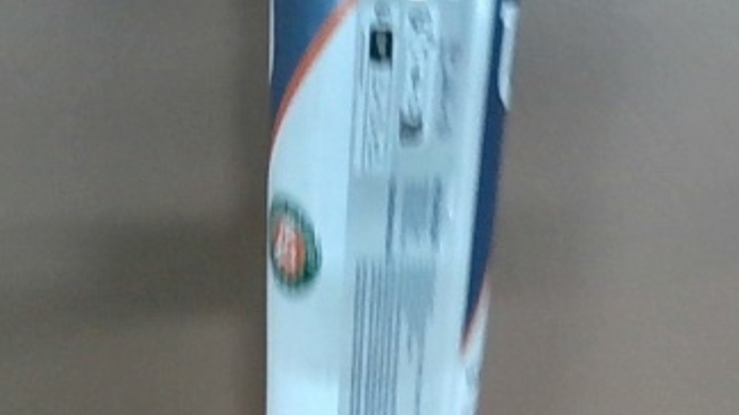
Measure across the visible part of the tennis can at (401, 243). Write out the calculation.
Physical span ≈ 6.7 cm
Endpoints: (267, 240), (490, 245)
Span in the image = √((490 − 267)² + (245 − 240)²) = 223 px
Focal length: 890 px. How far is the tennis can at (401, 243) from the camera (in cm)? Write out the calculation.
Depth = focal length × physical span / span in the image = 890 × 6.7 / 223 = 26.7 cm
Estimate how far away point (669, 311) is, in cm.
33.4
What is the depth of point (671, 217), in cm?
32.1
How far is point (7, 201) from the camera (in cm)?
32.6
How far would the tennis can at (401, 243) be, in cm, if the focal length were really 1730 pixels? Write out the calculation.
Depth = focal length × physical span / span in the image = 1730 × 6.7 / 223 = 52.0 cm
